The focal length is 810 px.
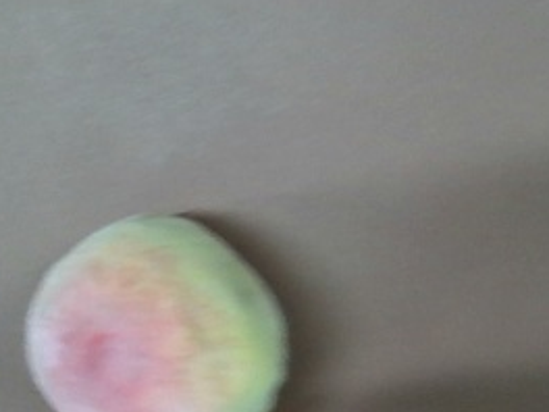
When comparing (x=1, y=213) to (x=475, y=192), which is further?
(x=1, y=213)

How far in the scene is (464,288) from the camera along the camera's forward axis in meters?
0.263

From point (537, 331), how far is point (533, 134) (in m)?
0.064

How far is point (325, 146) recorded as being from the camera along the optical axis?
0.268 m

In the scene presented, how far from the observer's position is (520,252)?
25.8 cm

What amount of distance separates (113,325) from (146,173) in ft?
0.246

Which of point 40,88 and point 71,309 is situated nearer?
point 71,309

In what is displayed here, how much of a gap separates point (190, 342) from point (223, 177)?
0.073m

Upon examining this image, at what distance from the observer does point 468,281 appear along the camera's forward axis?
0.862ft

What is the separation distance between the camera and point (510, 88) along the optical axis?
0.833 ft

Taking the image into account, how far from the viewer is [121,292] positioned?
8.76 inches

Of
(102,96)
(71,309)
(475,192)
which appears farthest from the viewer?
(102,96)

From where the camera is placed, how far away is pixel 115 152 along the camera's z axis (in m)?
0.283

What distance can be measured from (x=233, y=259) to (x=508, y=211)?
0.089 m

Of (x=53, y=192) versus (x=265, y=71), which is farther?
(x=53, y=192)

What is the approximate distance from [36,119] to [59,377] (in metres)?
0.101

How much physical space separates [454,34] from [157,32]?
3.82 inches

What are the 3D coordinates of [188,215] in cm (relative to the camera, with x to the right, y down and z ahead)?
(-3.0, 0.4, 28.0)

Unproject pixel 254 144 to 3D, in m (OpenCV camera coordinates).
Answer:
(-0.006, -0.020, 0.272)

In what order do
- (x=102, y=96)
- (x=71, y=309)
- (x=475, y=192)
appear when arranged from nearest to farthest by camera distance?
(x=71, y=309) → (x=475, y=192) → (x=102, y=96)

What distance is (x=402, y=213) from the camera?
0.265 m

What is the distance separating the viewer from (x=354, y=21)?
0.261 meters

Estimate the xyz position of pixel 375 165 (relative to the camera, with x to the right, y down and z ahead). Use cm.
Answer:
(3.3, -1.3, 26.5)
